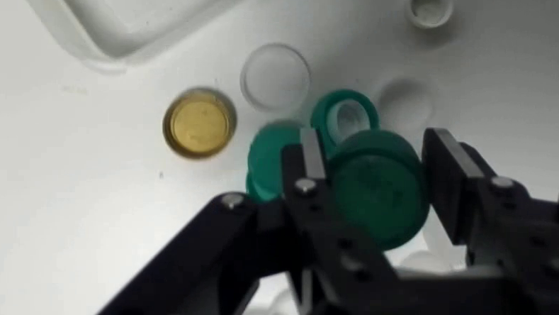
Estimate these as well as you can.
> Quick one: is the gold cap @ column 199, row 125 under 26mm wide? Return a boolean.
false
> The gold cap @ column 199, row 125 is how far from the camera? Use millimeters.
283mm
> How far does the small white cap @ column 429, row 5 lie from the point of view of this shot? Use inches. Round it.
12in
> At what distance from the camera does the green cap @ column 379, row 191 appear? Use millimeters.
156mm
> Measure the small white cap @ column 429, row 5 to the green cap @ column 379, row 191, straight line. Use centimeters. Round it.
18cm
